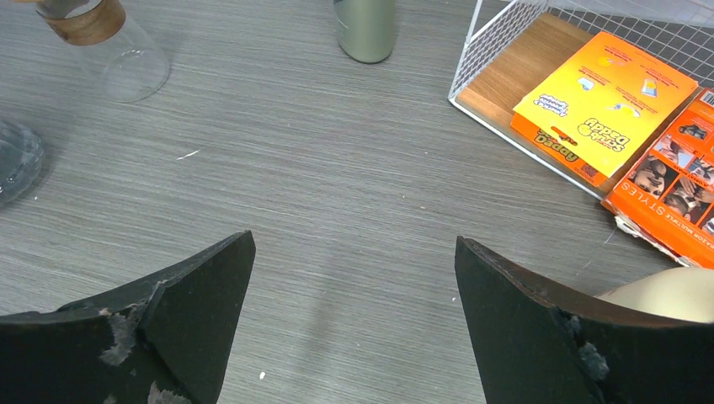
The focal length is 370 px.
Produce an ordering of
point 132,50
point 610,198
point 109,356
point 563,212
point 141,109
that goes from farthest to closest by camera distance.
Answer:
1. point 141,109
2. point 132,50
3. point 563,212
4. point 610,198
5. point 109,356

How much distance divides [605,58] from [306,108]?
1.035 feet

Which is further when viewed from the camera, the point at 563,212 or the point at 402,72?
the point at 402,72

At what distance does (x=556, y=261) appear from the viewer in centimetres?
33.1

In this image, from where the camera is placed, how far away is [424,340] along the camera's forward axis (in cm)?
30.6

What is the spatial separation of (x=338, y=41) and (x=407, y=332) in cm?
34.7

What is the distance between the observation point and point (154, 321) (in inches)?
3.12

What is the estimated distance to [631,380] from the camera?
0.186 ft

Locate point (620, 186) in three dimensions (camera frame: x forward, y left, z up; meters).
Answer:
(0.322, -0.233, 0.015)

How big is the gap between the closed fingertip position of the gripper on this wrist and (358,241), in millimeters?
197

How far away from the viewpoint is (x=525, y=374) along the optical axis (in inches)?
3.43

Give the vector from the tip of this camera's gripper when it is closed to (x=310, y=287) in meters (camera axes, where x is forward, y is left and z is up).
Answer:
(0.178, 0.041, -0.059)

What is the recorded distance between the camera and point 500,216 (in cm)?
35.2

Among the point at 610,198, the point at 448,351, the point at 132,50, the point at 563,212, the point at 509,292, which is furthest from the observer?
the point at 132,50

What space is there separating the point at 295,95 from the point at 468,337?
316 millimetres

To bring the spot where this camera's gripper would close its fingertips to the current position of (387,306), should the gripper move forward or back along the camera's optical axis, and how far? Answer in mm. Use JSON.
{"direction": "forward", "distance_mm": 169}

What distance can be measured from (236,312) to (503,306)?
0.299 ft

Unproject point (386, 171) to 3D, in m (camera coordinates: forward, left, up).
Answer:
(0.378, -0.028, 0.033)

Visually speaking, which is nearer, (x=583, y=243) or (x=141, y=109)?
(x=583, y=243)

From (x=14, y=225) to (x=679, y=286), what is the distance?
21.74 inches

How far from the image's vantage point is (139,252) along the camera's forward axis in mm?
347

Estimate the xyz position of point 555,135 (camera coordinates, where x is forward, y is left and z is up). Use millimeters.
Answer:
(326, -177, 61)

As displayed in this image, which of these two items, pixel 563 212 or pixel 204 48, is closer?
pixel 563 212

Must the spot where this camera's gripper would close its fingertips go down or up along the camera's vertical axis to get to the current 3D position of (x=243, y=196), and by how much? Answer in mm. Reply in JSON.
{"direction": "up", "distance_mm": 24}

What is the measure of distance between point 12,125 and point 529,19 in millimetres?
581

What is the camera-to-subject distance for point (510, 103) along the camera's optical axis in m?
0.395

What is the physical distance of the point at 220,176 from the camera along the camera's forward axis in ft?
1.249
